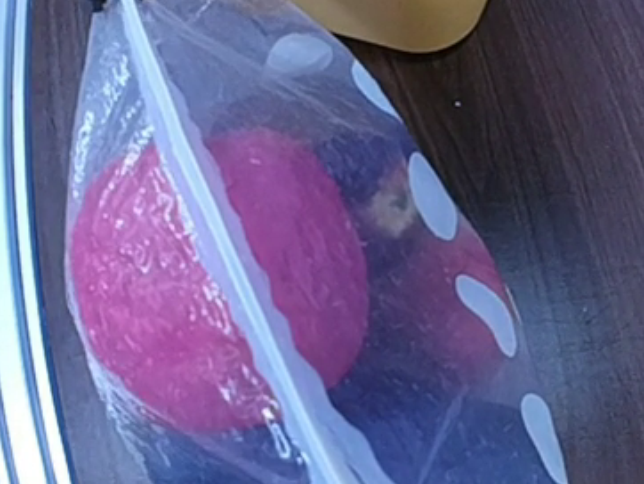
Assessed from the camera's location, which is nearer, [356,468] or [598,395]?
[356,468]

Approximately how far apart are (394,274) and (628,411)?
222 millimetres

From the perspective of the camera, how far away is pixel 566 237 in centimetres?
31.2

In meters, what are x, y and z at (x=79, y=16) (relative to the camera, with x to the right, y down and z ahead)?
(-0.177, -0.159, 0.390)

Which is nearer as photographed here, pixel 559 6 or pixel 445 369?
pixel 445 369

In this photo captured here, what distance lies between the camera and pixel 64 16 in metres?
0.392

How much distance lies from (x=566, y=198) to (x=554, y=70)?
0.265ft

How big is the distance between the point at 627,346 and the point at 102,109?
0.931 feet

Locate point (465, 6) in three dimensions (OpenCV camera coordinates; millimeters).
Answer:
(71, -121, 286)

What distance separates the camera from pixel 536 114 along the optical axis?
32.9cm

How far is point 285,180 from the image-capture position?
134mm

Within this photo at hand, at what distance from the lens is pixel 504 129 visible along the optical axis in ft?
1.082

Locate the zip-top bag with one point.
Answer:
(488, 356)

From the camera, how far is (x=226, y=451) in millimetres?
124

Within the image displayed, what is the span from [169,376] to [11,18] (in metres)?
0.398

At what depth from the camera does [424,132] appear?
33.5 centimetres

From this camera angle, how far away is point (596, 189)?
1.033ft

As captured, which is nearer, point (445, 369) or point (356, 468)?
point (356, 468)
